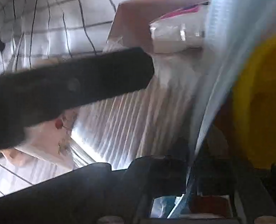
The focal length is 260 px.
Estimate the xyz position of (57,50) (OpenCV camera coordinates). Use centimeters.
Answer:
(-11.9, -8.5, 37.1)

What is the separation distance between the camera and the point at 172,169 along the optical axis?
0.314 feet

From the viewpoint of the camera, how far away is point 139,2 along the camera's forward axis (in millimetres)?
232

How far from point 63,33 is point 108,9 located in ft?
0.294

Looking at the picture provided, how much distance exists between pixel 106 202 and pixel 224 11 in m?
0.087

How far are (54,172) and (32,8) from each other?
26.7cm

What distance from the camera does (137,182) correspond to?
79mm

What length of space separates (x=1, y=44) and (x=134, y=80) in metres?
0.319

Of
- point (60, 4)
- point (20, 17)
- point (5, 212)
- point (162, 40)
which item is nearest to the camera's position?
point (5, 212)

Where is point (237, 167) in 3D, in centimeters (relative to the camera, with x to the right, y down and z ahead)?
(3.3, 1.9, 8.4)

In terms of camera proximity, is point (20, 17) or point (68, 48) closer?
point (68, 48)

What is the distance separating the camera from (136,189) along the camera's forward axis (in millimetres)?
76

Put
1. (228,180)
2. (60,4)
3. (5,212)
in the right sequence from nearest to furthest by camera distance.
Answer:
(5,212) → (228,180) → (60,4)

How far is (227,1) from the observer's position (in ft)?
0.333

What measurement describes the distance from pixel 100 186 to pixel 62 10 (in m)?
0.310

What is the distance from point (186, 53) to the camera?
0.129 meters

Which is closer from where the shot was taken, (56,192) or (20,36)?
(56,192)

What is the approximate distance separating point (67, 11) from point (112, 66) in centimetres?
26.4

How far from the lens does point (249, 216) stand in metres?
0.059

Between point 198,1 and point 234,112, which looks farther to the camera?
point 198,1

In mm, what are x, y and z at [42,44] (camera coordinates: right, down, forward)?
(-151, -99, 390)

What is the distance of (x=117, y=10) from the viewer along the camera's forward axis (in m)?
0.242

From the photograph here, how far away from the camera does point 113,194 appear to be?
0.243ft
